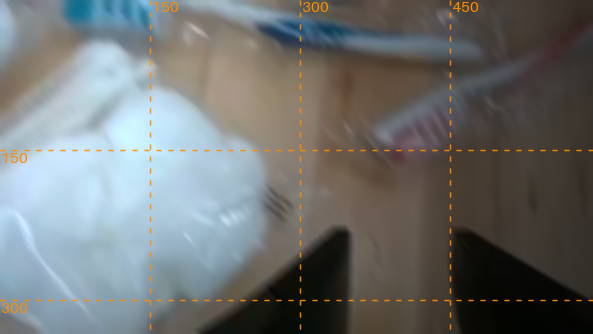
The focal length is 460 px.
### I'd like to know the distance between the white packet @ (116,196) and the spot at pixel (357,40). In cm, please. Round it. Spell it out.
Ten centimetres.

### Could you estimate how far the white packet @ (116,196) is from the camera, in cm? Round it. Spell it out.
Fourteen centimetres.

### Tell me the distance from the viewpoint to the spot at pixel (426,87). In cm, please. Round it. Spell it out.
Nineteen centimetres.

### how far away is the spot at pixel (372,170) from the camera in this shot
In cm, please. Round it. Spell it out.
Eighteen centimetres.

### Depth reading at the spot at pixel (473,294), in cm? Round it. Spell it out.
Eight centimetres.

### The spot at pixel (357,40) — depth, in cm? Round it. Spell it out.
Eighteen centimetres.

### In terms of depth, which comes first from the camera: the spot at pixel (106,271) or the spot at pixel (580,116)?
The spot at pixel (106,271).

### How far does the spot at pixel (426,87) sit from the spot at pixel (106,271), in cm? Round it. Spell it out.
Fourteen centimetres.

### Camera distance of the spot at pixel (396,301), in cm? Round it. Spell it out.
Seventeen centimetres.

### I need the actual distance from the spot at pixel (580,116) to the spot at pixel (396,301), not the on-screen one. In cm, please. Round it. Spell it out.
Twelve centimetres.

